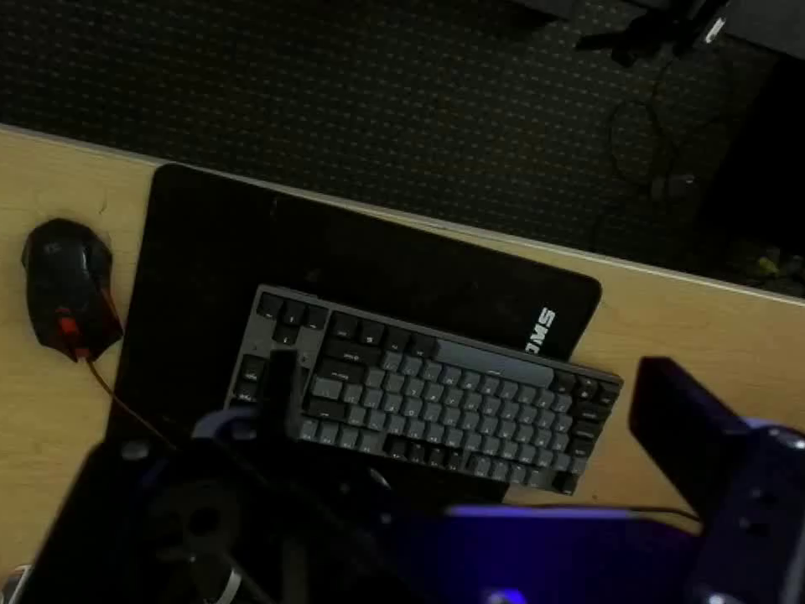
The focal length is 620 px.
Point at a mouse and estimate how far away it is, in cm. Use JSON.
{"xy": [70, 288], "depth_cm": 47.5}
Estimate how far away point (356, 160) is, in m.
1.326
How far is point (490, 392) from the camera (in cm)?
56.7
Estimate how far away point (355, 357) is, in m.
0.536
